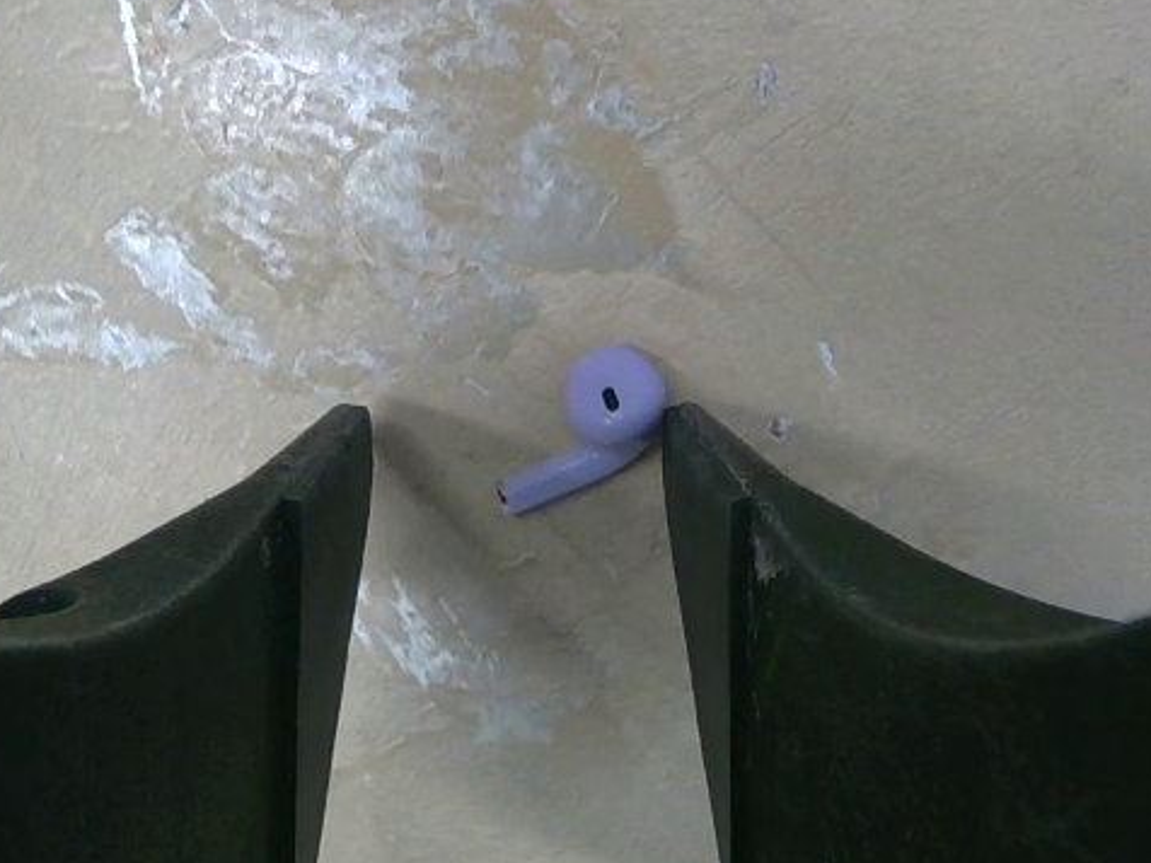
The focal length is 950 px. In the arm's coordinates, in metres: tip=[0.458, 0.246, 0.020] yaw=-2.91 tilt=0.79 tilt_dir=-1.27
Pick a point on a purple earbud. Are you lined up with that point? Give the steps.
Purple earbud: pixel (608, 392)
Spot straight below the gripper: (519, 416)
Gap right in the picture ≈ 0.014 m
Gap up in the picture ≈ 0.005 m
Picture right, in the arm's axes = (cos(yaw), sin(yaw)) = (cos(-2.91), sin(-2.91)) = (-0.973, -0.230)
Picture up, in the arm's axes = (-sin(yaw), cos(yaw)) = (0.230, -0.973)
Move = gap right × picture right + gap up × picture up = 0.014 × (-0.973, -0.230) + 0.005 × (0.230, -0.973) = (-0.012, -0.008) m
Target = tip + move = (0.458, 0.246) + (-0.012, -0.008) = (0.446, 0.238) m
Length of the move = √((-0.012)² + (-0.008)²) = 0.014 m
Lined up (within 0.02 m)? 0.014 < 0.02, so yes
